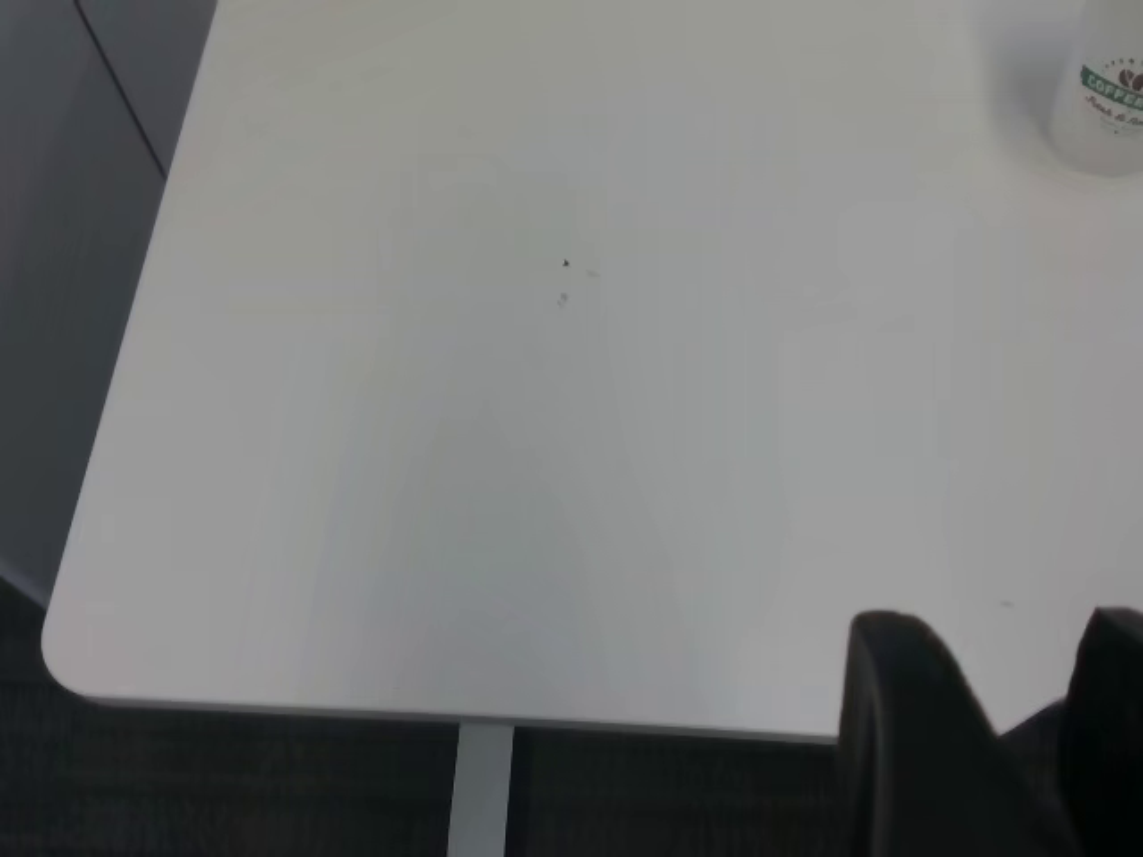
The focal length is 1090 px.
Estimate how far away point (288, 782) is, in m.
1.174
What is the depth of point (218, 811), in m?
1.162
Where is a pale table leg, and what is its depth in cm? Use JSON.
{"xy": [483, 777], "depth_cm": 115.9}
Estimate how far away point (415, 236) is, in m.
0.573
